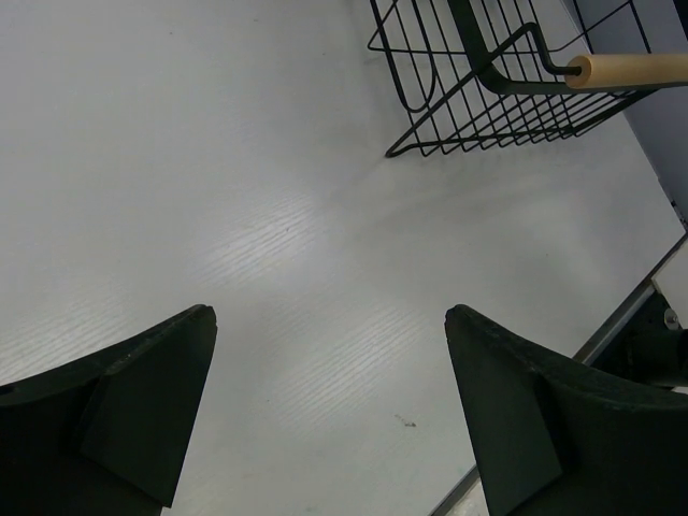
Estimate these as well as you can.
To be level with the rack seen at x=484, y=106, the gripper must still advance 36 cm.
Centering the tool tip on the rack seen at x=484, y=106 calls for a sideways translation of 16 cm to the right.
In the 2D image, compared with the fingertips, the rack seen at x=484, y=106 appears higher.
